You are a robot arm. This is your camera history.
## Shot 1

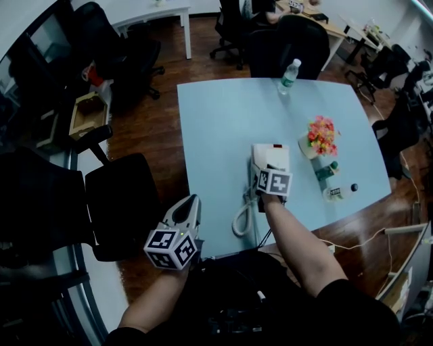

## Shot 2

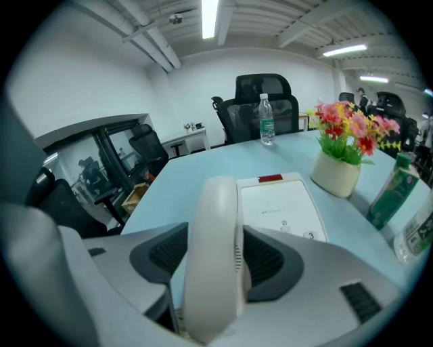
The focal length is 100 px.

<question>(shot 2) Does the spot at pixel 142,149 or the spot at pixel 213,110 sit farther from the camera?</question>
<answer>spot at pixel 213,110</answer>
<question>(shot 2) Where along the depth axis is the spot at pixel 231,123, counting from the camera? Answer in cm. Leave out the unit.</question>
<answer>55.6</answer>
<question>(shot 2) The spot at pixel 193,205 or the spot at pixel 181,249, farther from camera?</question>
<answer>spot at pixel 193,205</answer>
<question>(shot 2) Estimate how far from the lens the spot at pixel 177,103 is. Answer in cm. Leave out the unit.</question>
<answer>226.8</answer>
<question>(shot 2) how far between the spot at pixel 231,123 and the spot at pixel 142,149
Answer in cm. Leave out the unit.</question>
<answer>135.9</answer>
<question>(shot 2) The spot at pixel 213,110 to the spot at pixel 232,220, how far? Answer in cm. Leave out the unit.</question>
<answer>286.5</answer>
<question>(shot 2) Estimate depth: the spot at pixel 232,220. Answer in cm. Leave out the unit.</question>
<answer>12.4</answer>
